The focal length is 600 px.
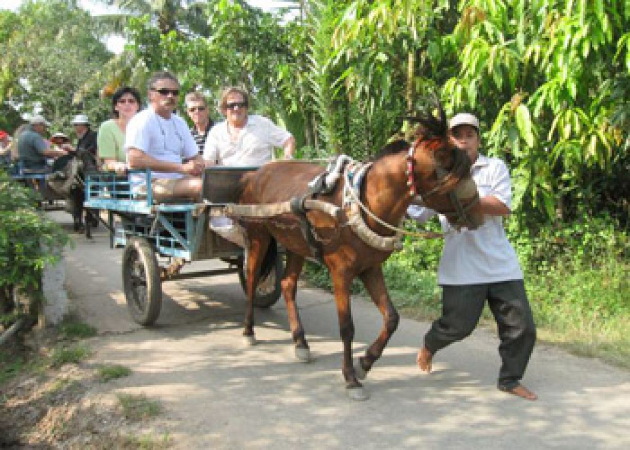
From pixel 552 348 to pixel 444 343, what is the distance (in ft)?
4.73

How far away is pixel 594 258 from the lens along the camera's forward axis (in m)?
6.26

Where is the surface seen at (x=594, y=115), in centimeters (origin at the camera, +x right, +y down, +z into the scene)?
(243, -95, 524)

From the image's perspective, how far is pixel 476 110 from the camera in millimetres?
6602

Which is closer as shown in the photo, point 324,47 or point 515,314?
point 515,314

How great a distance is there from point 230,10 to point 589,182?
600cm

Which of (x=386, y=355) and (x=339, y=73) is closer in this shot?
(x=386, y=355)

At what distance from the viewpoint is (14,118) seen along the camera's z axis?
25781mm

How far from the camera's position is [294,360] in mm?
4566

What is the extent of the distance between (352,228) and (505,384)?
1.40m

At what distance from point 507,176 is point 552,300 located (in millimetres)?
2928

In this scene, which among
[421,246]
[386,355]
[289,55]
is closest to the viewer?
[386,355]

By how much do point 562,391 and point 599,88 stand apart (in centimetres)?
275

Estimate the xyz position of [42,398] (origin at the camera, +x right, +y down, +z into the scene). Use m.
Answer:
(-1.87, 1.19, 4.13)

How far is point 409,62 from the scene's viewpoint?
6793 millimetres

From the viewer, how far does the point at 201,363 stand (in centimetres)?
446

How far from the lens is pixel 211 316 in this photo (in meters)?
5.73

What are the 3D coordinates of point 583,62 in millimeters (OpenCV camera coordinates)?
(2139, -1292, 4789)

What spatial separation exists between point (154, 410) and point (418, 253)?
4551mm

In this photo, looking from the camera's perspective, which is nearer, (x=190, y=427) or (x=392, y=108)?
(x=190, y=427)

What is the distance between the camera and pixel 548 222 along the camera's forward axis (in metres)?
6.52

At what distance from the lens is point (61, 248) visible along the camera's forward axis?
5.12m

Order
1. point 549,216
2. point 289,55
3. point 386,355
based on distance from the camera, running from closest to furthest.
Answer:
point 386,355, point 549,216, point 289,55
